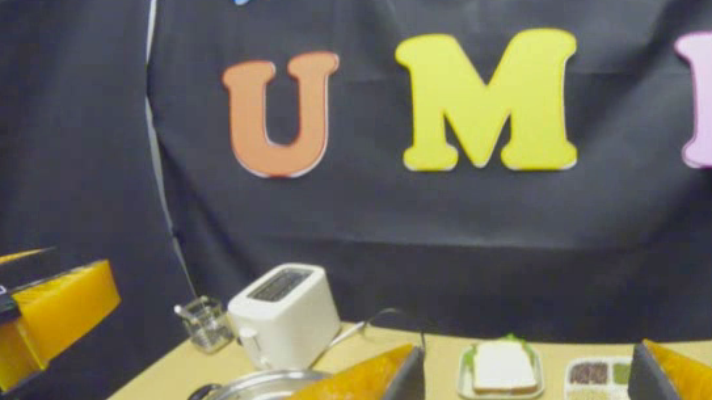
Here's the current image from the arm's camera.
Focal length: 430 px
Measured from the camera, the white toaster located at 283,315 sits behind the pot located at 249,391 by 23.5 centimeters.
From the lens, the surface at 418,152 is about 85.6 centimeters away.
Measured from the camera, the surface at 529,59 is 72.0 centimeters away.
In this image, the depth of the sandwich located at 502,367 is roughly 61.8 centimeters.
